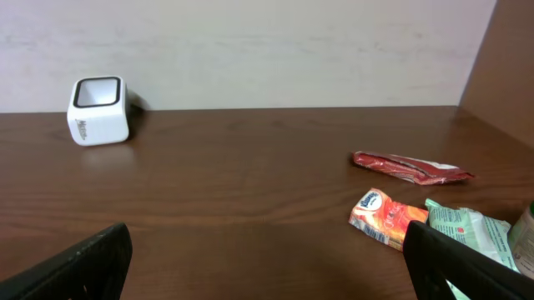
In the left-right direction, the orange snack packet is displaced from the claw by thirteen centimetres to the right.
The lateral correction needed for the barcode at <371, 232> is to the right.
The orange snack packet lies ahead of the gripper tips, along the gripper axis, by eighteen centimetres.
